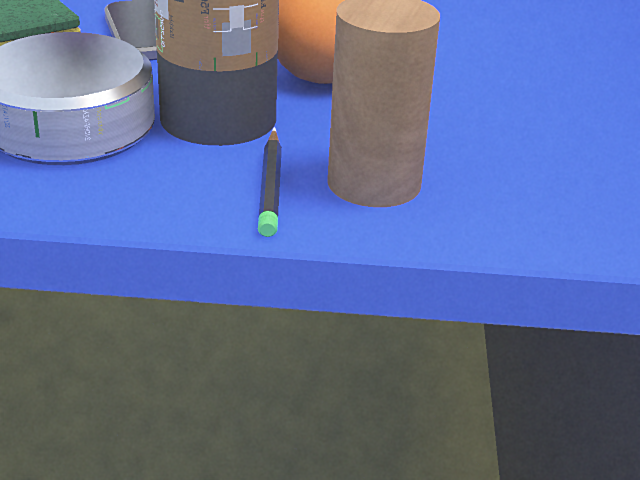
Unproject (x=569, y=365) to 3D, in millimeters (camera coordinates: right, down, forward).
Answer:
(278, 140, 1166)

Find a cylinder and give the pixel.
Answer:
[381, 99]

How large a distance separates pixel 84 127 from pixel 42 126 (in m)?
0.02

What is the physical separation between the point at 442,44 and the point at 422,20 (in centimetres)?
19.8

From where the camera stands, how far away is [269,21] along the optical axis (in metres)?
0.50

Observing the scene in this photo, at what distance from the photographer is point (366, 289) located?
0.45 metres

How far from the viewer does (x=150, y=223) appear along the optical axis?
455 millimetres

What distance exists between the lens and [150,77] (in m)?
0.51

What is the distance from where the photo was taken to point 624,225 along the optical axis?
470 mm

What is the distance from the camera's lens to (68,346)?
5.986 ft

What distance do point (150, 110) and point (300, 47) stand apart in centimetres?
8.9

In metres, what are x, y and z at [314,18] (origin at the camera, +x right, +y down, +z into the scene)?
(-0.003, -0.115, 0.542)

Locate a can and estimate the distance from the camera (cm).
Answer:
(73, 98), 47.6 cm

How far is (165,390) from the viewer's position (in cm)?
174.1

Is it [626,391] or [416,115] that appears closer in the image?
[416,115]

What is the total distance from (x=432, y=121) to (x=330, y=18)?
0.247 ft

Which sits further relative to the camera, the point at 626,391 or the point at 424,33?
the point at 626,391

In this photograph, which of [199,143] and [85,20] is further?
[85,20]

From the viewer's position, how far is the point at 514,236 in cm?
45.9
